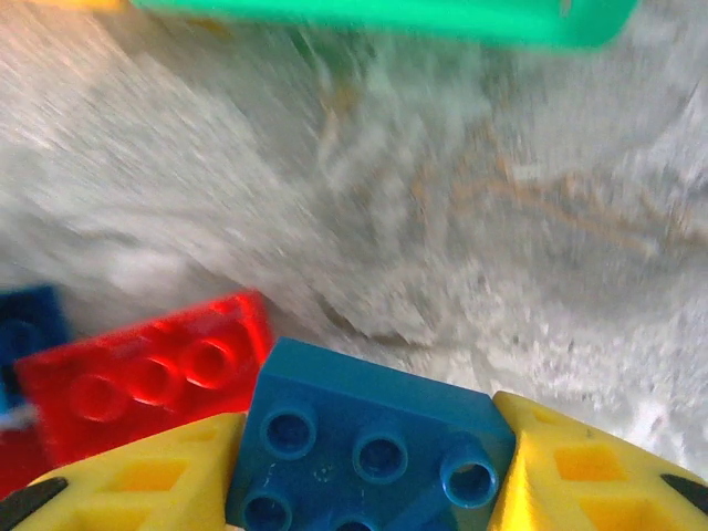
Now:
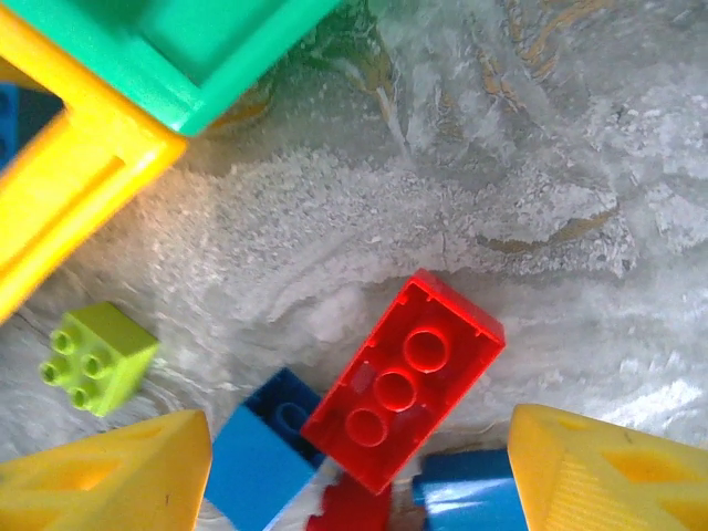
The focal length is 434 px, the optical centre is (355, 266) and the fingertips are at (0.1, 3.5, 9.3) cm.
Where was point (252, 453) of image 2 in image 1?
out of view
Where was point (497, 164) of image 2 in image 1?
[375, 249]
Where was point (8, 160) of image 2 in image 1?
out of view
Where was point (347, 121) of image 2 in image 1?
[287, 114]
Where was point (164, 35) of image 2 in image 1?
out of view
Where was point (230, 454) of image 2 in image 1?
out of view
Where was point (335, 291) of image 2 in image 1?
[160, 248]
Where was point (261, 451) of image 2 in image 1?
out of view
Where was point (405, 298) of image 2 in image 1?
[221, 307]
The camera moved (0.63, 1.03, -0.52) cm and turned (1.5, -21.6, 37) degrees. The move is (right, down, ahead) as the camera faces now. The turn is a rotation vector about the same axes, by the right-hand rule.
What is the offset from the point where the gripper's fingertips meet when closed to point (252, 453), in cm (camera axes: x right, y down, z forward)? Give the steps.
Match in image 1: out of view, so can't triangulate
Depth ≈ 13.4 cm
Right of the camera = (x - centre x) * depth / focal length = (252 - 355) * 13.4 / 434 = -3.2 cm
Down from the camera = (y - centre y) * depth / focal length = (453 - 266) * 13.4 / 434 = 5.8 cm
Offset = (right, down, depth) - fingertips = (-3.2, 5.8, 13.4) - (0.1, 3.5, 9.3) = (-3.3, 2.3, 4.1) cm
Between the fingers? no
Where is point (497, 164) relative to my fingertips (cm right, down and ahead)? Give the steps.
Match in image 1: (375, 249)
Lens distortion: small
With the camera's turn undone = (375, 249) rotated by (-1.5, 21.6, -37) degrees = (525, 195)
Shift in y = 195 - 164 = 31 px
Pixels from centre = 195 - 266 = -71 px
Depth = (focal length * move down - pixels from centre * move ahead) / shift = (434 * 1.03 - (-71) * (-0.52)) / 31 = (447.02 - 36.92) / 31 = 410.1 / 31 = 13.2 cm
Right of the camera = (x - centre x) * depth / focal length = (497 - 355) * 13.2 / 434 = 4.3 cm
Down from the camera = (y - centre y) * depth / focal length = (164 - 266) * 13.2 / 434 = -3.1 cm
Offset = (right, down, depth) - fingertips = (4.3, -3.1, 13.2) - (0.1, 3.5, 9.3) = (4.2, -6.6, 3.9) cm
Between the fingers? no
